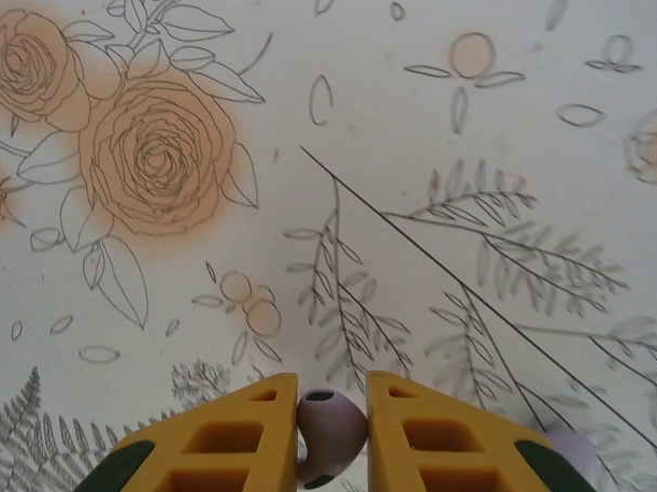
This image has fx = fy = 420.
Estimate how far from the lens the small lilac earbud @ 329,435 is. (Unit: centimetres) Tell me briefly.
Somewhere near 8.6 centimetres.
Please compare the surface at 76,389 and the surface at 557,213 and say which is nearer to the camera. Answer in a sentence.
It looks like the surface at 557,213 is nearer.
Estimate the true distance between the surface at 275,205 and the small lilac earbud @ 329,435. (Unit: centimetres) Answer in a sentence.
I'd say 5.2 centimetres.
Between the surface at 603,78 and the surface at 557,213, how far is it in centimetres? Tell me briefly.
Best guess: 2.9 centimetres.
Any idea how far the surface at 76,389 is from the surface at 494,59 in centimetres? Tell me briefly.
Close to 13.8 centimetres.
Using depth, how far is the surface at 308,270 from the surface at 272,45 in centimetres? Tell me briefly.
Just about 5.3 centimetres.
